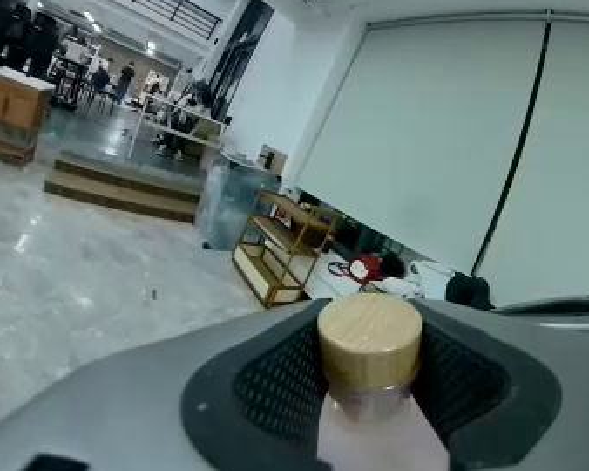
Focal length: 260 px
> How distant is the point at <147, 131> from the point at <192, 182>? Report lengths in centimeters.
approx 199.6 cm
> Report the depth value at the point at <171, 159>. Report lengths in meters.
Maybe 3.461 m.
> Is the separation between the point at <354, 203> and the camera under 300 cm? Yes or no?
yes
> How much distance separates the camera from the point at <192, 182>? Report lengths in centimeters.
The depth is 303.7 cm.
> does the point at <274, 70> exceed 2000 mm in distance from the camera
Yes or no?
yes
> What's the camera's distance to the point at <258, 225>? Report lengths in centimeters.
Around 203.0 cm.
